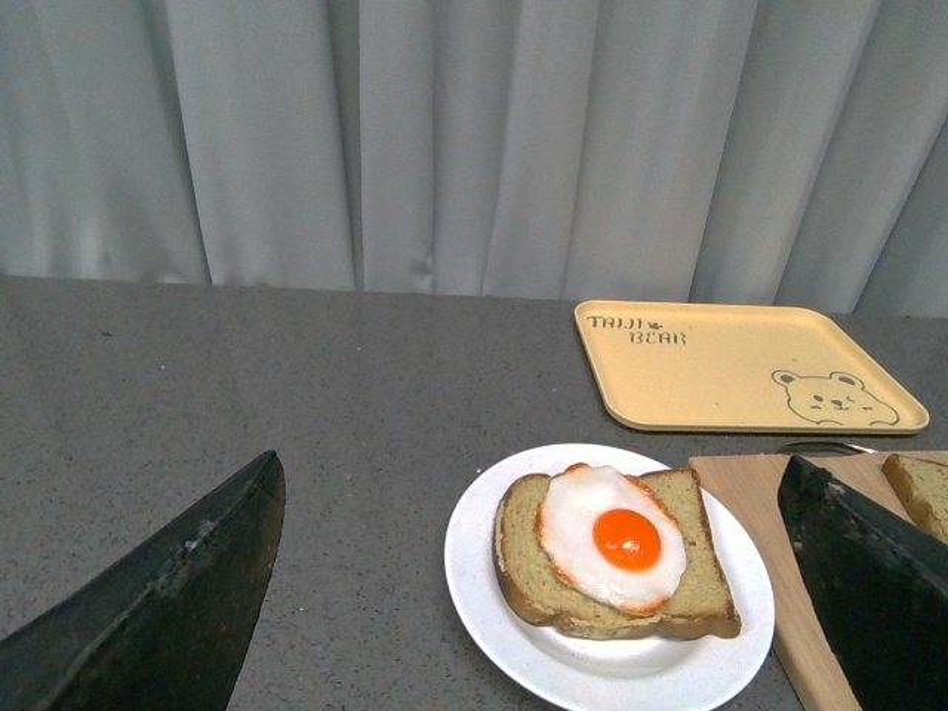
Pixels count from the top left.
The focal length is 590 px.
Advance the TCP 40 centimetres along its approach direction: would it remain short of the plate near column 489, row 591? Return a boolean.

false

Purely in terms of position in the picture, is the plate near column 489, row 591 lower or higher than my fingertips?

lower

